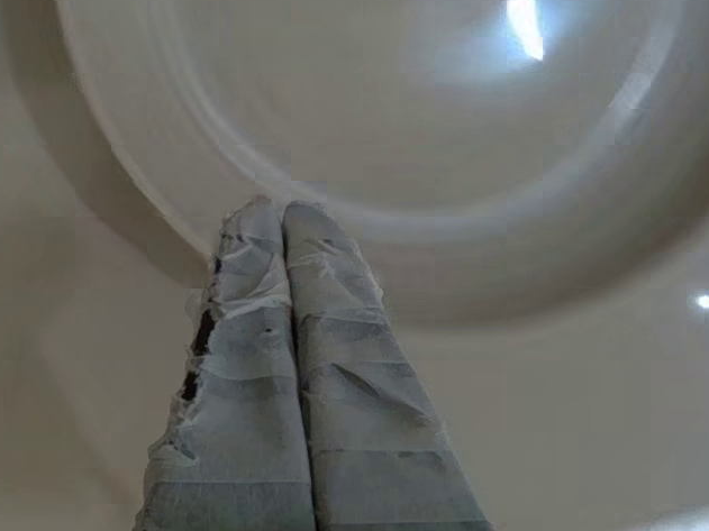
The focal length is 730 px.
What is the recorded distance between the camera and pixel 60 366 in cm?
19.7

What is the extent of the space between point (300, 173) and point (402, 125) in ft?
0.107

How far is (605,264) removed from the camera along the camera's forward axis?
242mm

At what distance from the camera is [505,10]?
21.7 centimetres

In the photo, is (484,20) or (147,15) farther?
(484,20)

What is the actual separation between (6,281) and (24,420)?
0.041 m

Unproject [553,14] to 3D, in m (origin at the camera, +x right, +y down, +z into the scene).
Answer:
(0.055, -0.072, 0.221)

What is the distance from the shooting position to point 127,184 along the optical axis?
0.633ft

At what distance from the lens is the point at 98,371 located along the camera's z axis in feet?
0.656

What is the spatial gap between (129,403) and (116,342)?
1.9 cm

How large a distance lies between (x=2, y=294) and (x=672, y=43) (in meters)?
0.207

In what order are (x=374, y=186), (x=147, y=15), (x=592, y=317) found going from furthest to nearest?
(x=592, y=317) > (x=374, y=186) > (x=147, y=15)

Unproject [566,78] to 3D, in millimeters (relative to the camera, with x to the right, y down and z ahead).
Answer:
(60, -55, 226)

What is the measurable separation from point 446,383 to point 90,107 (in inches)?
5.24

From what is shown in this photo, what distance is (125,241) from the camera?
0.196 m

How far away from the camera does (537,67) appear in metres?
0.223

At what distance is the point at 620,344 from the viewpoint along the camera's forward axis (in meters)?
0.249

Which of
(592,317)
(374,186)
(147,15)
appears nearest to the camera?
(147,15)

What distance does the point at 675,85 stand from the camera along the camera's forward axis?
0.779 ft

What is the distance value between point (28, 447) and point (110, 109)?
100 millimetres

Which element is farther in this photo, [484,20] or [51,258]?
[484,20]

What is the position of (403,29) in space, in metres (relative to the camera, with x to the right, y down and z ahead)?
(0.013, -0.066, 0.209)

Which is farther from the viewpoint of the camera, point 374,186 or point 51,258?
point 374,186
